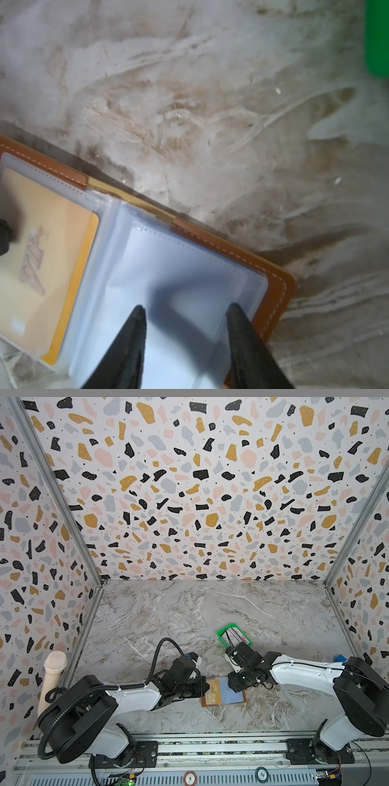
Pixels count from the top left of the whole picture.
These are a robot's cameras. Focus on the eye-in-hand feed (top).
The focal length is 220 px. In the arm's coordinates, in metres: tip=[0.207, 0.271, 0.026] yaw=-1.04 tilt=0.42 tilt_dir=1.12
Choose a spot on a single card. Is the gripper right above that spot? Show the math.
Single card: pixel (42, 262)
Spot straight below the gripper: (186, 312)
Error right in the image ≈ -0.072 m
Error up in the image ≈ 0.017 m
Image right, in the arm's axes = (cos(yaw), sin(yaw)) = (cos(-1.04), sin(-1.04)) = (0.506, -0.862)
Image up, in the arm's axes = (-sin(yaw), cos(yaw)) = (0.862, 0.506)
Move = error right × image right + error up × image up = -0.072 × (0.506, -0.862) + 0.017 × (0.862, 0.506) = (-0.022, 0.071) m
Target = tip + move = (0.207, 0.271) + (-0.022, 0.071) = (0.185, 0.342) m
Length of the move = √((-0.022)² + 0.071²) = 0.074 m
Lined up (within 0.02 m)? 0.074 ≥ 0.02, so no
